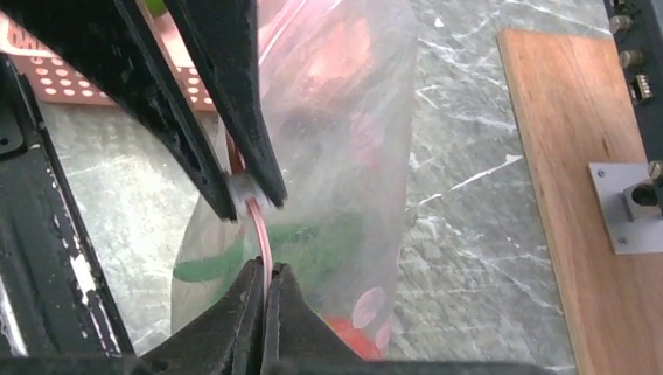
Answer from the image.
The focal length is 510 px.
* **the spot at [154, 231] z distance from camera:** 16.4 inches.
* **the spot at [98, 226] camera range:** 15.9 inches.
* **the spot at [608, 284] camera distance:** 20.3 inches.
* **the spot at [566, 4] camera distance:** 26.6 inches.
